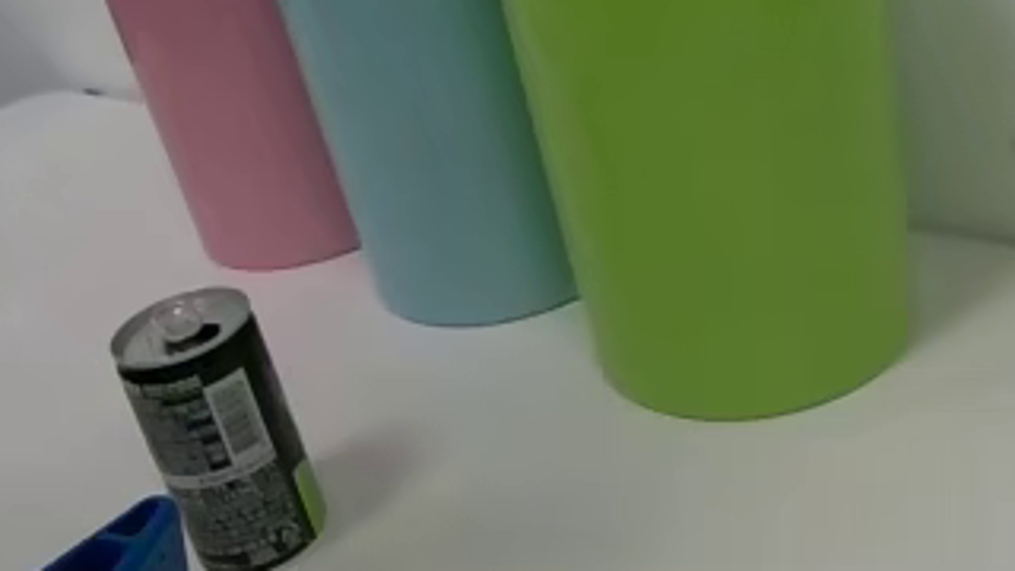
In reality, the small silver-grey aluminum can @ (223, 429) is 0.051 m wide.
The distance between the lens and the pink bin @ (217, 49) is 0.662 m.
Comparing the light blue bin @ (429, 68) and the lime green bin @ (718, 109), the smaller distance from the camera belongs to the lime green bin.
